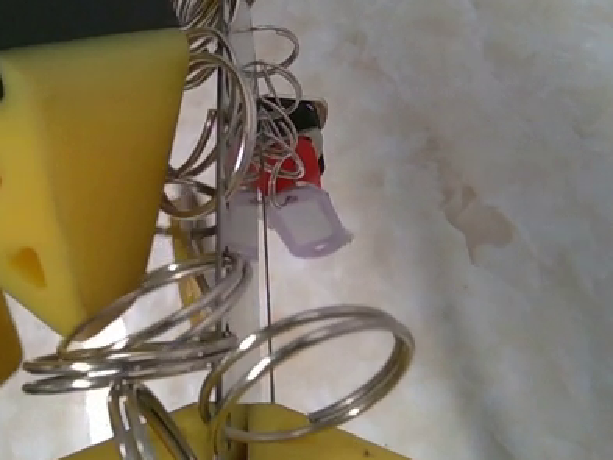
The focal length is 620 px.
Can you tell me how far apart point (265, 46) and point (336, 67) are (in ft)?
0.173

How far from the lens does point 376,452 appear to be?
0.254ft

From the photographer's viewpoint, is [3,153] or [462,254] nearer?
[3,153]

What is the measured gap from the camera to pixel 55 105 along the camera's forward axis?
0.056 m

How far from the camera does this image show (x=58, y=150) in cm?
5.8

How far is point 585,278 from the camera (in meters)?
0.308

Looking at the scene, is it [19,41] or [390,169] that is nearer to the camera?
[19,41]

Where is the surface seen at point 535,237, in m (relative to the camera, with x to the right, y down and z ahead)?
(0.113, 0.003, 0.321)

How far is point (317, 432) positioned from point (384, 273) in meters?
0.244

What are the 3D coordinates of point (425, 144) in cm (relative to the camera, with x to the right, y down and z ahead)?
(6.6, -4.9, 35.4)

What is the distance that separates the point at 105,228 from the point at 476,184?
0.958 feet

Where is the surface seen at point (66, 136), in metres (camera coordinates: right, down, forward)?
(-0.024, -0.009, 0.058)

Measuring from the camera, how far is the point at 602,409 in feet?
0.925

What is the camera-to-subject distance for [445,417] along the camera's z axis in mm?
288

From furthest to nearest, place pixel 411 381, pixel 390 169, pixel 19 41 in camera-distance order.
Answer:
pixel 390 169 > pixel 411 381 > pixel 19 41

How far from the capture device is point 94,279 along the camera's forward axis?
0.237 feet

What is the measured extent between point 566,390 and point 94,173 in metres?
0.271

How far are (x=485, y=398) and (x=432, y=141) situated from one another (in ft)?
0.465

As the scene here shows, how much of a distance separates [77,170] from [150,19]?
2.4cm

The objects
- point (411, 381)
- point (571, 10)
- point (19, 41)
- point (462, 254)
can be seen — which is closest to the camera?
point (19, 41)

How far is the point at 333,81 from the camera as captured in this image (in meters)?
0.384

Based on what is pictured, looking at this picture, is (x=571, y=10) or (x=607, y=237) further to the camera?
(x=571, y=10)

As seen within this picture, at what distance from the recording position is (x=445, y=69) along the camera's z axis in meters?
0.376
